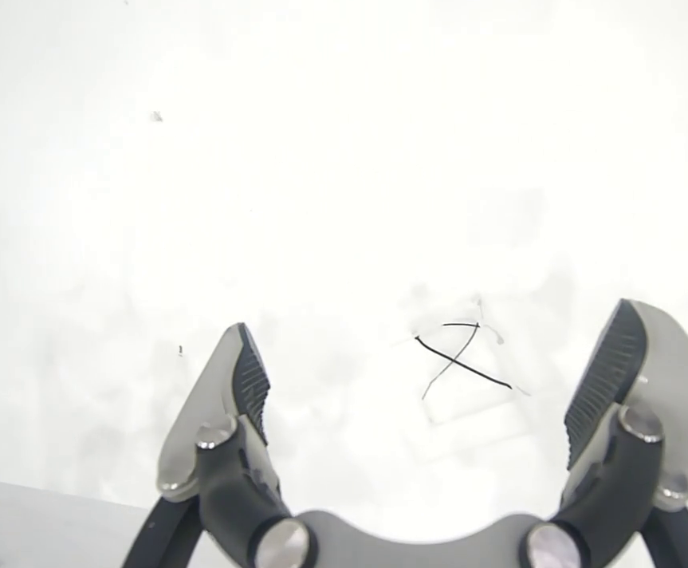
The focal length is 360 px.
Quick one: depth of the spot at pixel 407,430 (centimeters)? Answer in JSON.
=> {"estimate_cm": 29.3}
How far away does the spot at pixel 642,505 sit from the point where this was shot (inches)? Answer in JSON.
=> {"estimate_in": 2.1}
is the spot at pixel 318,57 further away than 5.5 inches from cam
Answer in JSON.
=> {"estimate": true}
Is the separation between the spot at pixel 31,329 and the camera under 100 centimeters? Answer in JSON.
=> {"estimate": true}
